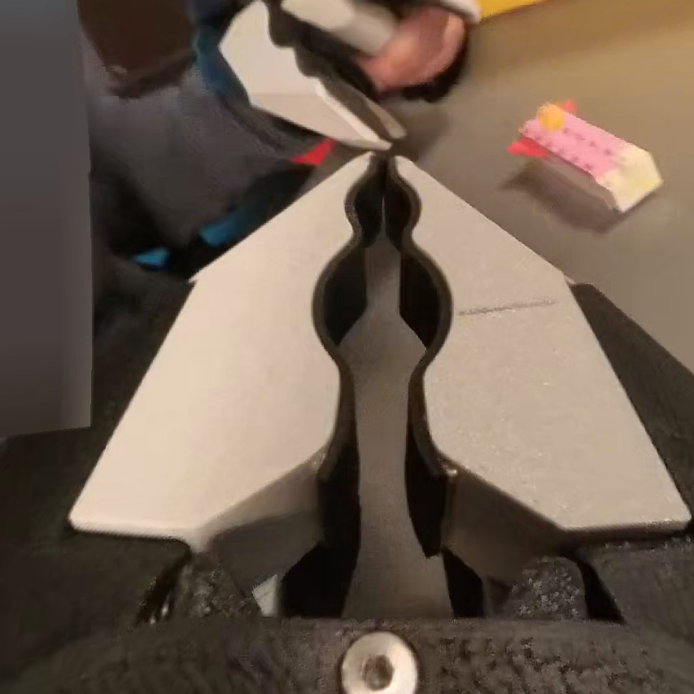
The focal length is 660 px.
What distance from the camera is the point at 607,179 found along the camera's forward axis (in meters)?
0.19

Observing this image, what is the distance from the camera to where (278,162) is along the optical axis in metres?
0.40

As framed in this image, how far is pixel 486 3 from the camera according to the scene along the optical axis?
329 mm

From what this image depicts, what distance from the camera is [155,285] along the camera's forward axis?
0.42m

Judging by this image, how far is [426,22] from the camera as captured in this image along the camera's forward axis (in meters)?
0.25
